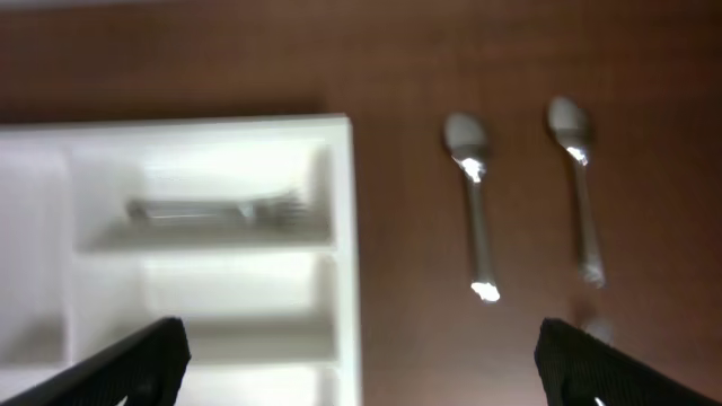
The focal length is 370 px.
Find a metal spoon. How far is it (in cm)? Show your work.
Location: (465, 134)
Endpoints: (464, 114), (478, 293)
Apparent size = sqrt((478 - 464)**2 + (293 - 114)**2) = 180 px
True size ~ 18.5 cm
Distance from the camera = focal length * true size / apparent size = 370 * 18.5 / 180 = 38.0 cm
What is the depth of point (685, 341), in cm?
36.3
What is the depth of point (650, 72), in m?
0.387
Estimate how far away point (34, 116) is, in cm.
39.3
